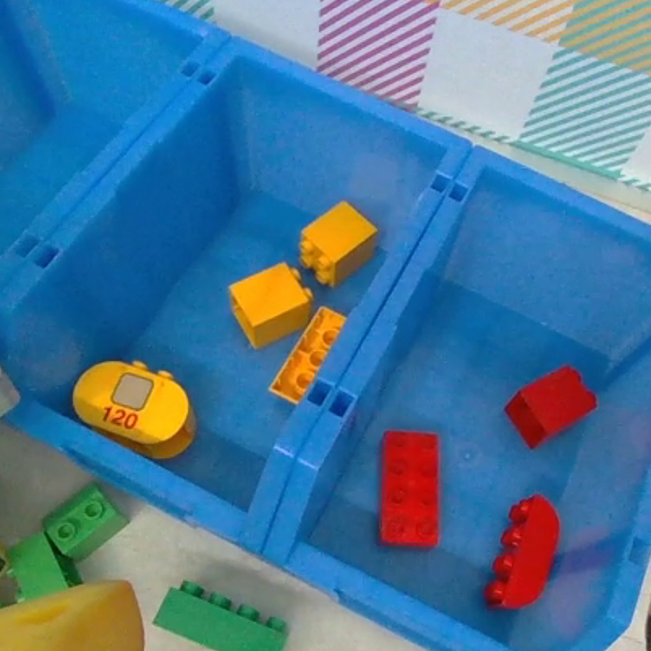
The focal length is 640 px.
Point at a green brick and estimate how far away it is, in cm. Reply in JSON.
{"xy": [195, 614], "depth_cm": 31.0}
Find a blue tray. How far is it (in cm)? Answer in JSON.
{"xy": [530, 280], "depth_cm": 40.2}
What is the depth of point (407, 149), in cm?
35.7
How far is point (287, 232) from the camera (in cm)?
43.9
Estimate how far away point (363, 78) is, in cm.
51.4
